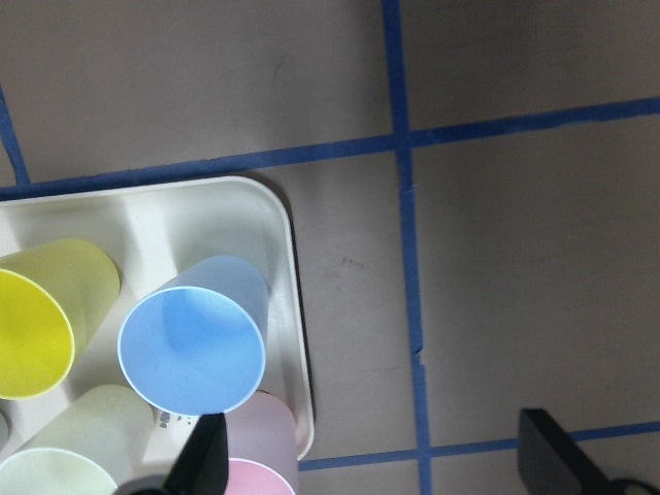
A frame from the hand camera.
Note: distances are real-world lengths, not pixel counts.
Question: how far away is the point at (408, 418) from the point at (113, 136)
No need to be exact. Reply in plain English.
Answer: Straight line: 282 millimeters.

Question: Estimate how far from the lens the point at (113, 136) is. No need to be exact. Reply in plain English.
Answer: The camera is 295 millimeters from the point at (113, 136).

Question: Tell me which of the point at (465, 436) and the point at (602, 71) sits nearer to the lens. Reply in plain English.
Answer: The point at (602, 71) is nearer.

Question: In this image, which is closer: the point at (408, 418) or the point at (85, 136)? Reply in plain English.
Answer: The point at (85, 136) is nearer.

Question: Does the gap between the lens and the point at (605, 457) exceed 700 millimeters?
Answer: no

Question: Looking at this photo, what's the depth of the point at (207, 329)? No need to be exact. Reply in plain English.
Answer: Roughly 321 millimeters from the viewpoint.

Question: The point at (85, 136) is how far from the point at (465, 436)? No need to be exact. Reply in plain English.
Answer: Roughly 339 millimeters.

